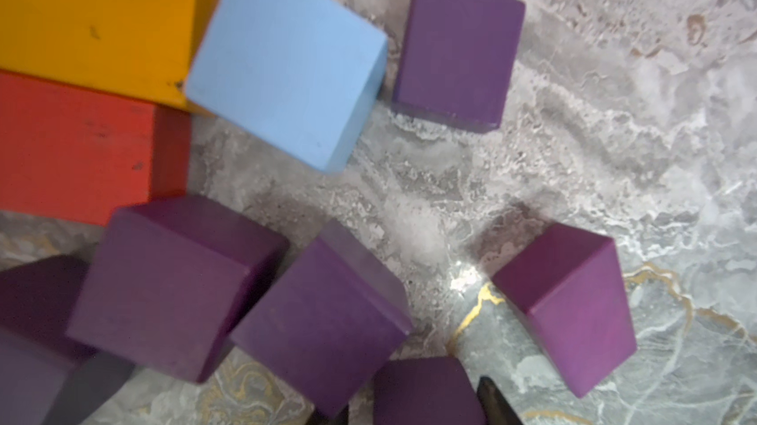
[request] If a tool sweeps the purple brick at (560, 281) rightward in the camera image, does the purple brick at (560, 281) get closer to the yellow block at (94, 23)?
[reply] no
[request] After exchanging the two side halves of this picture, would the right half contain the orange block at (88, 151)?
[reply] yes
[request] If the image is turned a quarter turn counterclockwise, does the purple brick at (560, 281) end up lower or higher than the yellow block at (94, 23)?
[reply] higher
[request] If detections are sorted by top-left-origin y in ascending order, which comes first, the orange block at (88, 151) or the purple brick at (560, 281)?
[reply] the orange block
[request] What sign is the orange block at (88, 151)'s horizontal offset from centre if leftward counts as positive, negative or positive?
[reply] positive
